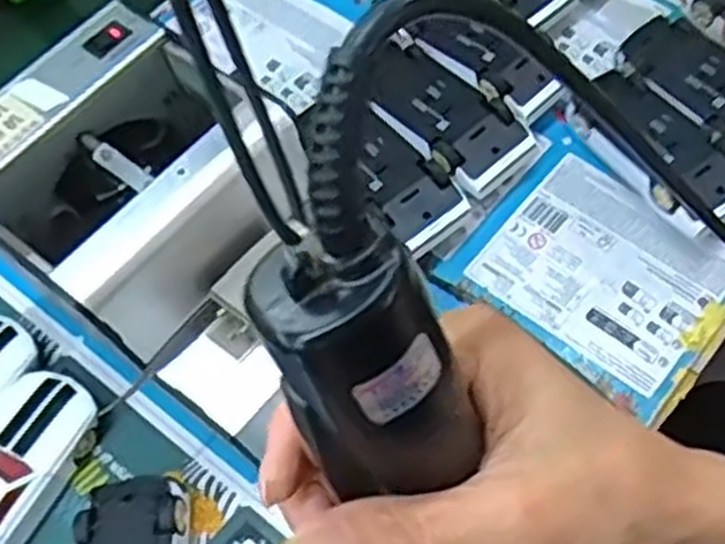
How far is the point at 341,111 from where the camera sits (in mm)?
173

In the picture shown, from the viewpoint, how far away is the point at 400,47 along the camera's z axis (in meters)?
0.580

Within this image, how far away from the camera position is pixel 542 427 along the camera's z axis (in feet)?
0.787

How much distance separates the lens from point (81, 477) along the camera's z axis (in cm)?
49.2

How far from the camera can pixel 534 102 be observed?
52.3cm

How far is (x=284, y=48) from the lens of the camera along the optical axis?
0.630 meters

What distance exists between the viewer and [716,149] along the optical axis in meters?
0.484

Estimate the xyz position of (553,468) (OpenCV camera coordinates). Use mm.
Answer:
(53, 54, 230)

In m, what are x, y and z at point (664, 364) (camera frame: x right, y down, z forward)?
(0.171, 0.052, 0.462)

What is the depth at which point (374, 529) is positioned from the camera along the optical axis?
219mm

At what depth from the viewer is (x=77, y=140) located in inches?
17.46

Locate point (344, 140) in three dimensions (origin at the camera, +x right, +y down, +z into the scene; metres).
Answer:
(-0.002, -0.026, 0.175)
